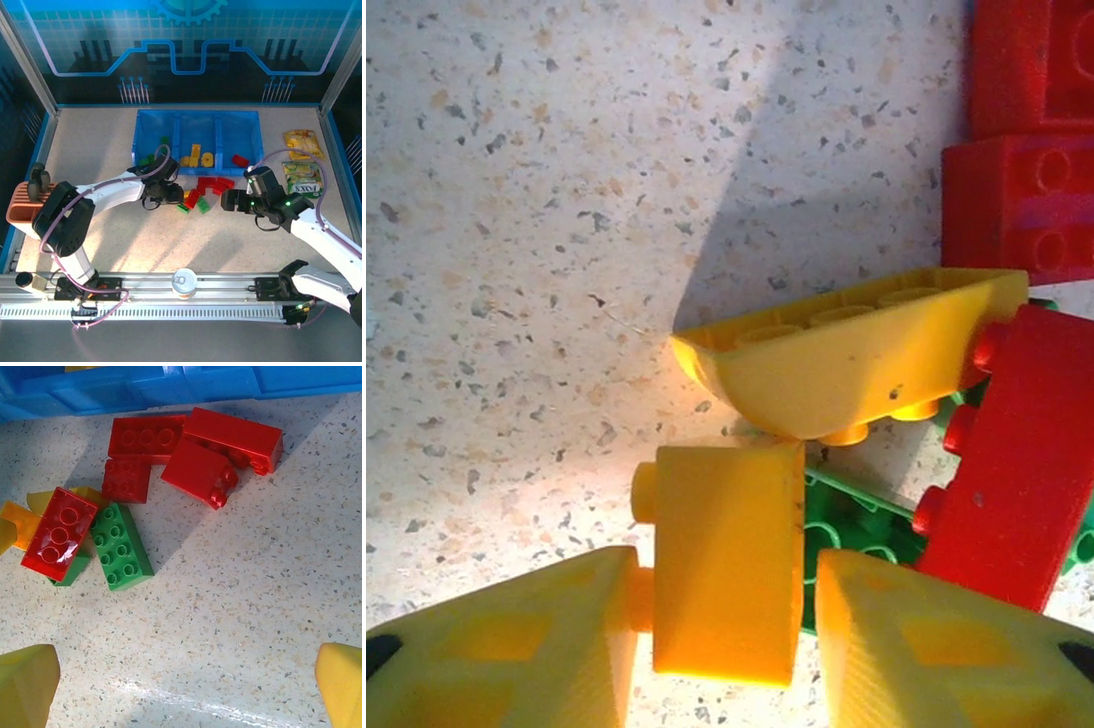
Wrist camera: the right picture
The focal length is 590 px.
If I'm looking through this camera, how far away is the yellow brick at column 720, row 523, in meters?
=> 0.082 m.
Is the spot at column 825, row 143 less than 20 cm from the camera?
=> Yes.
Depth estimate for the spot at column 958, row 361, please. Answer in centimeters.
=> 10.9 cm.
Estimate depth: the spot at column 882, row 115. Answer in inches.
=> 5.1 in.
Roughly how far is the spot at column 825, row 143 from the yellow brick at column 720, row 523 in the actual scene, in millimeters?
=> 85 mm.
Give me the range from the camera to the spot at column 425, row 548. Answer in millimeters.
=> 114 mm.
